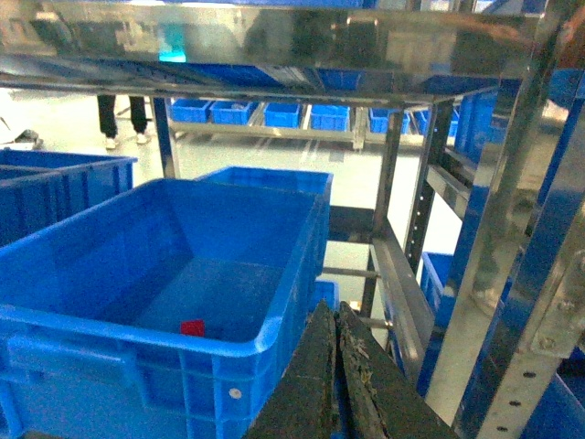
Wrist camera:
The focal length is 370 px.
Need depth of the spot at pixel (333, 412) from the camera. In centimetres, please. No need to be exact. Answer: About 8 centimetres.
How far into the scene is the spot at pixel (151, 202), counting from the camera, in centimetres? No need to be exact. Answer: Looks like 68 centimetres.
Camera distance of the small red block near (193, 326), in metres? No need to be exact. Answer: It's roughly 0.51 metres from the lens.
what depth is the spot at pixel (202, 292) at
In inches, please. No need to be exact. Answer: Depth: 25 inches.
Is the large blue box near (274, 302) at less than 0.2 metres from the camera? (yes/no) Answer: No
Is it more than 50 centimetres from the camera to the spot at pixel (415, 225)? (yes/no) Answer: Yes
